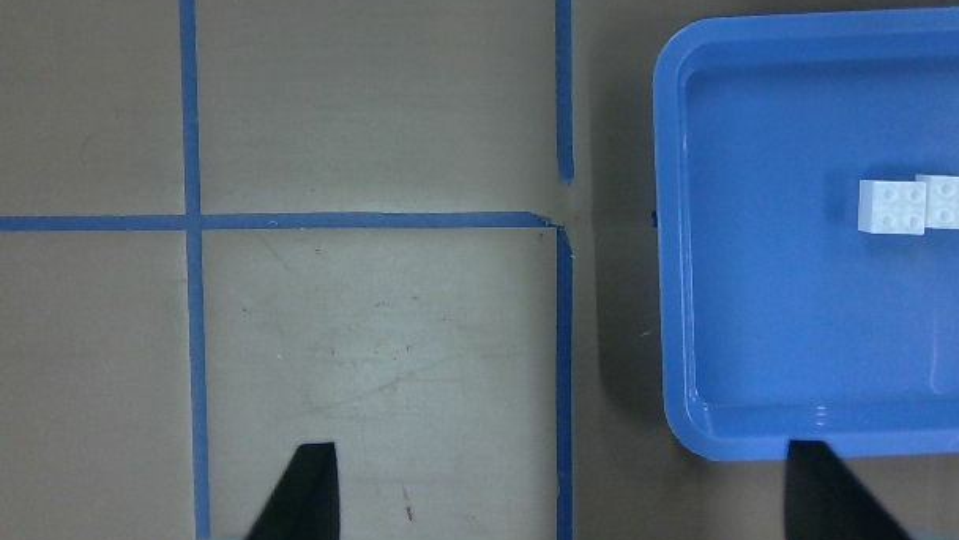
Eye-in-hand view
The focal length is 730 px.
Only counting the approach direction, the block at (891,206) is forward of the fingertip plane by 28.7 cm.
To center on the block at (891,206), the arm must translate right.
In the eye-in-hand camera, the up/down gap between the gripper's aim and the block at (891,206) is 1.3 cm up.
